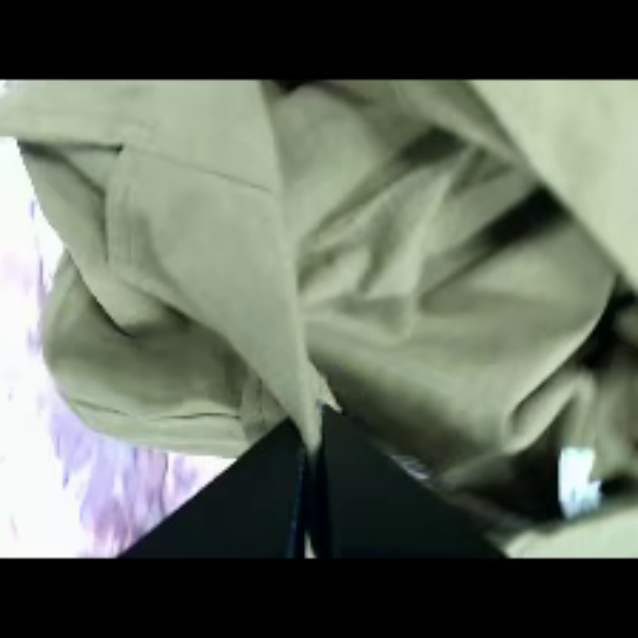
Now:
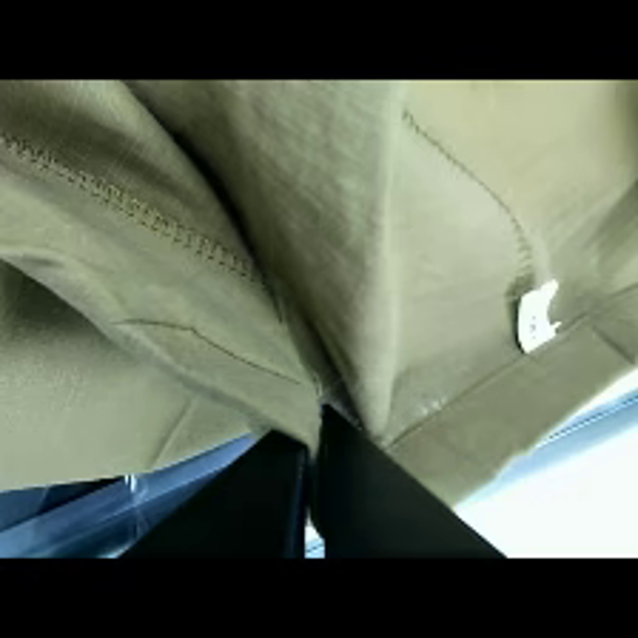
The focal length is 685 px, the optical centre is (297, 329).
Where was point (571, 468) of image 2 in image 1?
out of view
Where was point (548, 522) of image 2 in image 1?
out of view
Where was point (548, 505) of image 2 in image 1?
out of view
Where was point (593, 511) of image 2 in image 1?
out of view
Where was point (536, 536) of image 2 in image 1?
out of view
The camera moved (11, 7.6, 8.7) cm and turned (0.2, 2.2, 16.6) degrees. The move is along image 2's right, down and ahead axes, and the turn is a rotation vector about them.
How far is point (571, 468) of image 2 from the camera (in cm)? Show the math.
Match in image 1: out of view, so can't triangulate
Estimated depth: about 28.0 cm
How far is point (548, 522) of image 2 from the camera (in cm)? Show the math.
Match in image 1: out of view, so can't triangulate
Estimated depth: about 28.6 cm
